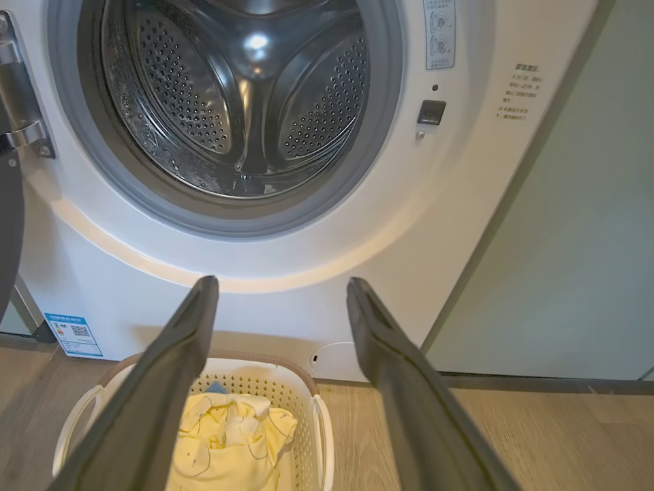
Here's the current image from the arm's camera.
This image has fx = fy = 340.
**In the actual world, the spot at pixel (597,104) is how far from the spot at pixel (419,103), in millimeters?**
Close to 154 mm.

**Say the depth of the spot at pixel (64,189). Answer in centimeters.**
34.9 cm or so.

